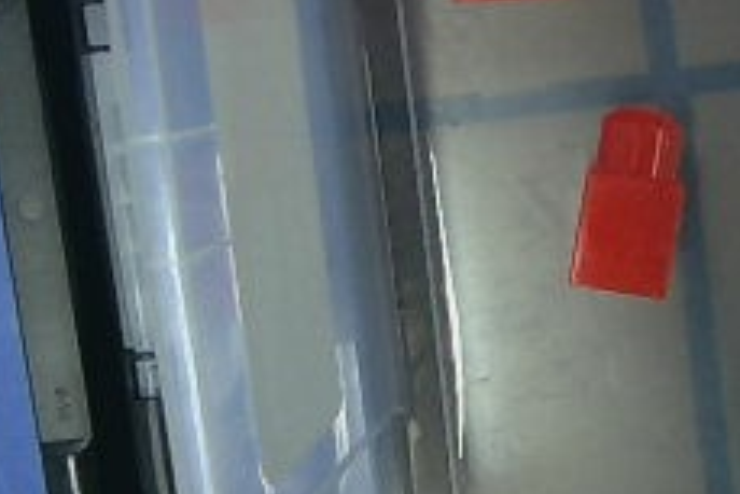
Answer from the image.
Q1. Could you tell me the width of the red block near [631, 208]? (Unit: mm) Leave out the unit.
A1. 30

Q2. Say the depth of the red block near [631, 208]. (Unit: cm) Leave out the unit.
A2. 46.8

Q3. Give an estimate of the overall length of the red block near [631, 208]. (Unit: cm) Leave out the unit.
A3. 5.7

